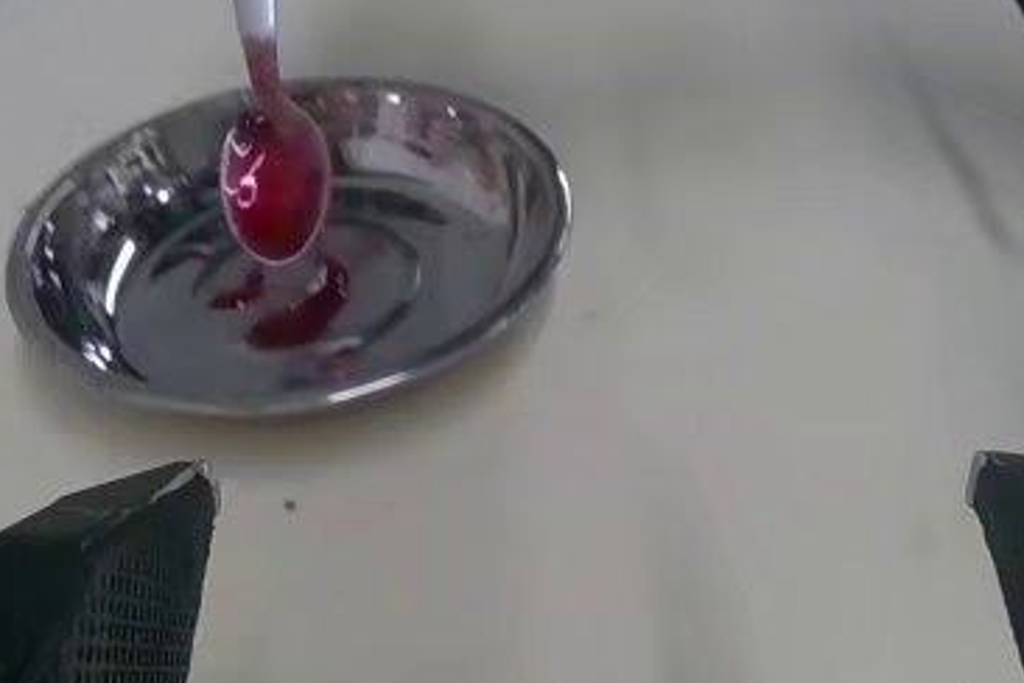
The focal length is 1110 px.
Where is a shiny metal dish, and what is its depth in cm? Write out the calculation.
Position in the image: (135, 289)
Endpoints: (10, 294), (568, 205)
Size in the image = sqrt((568 - 10)^2 + (294 - 205)^2) = 565 px
Actual size ≈ 13.6 cm
Distance = focal length * actual size / size in the image = 1110 * 13.6 / 565 = 26.7 cm
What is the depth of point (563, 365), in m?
0.26
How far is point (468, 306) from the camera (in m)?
0.27
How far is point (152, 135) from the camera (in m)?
0.31
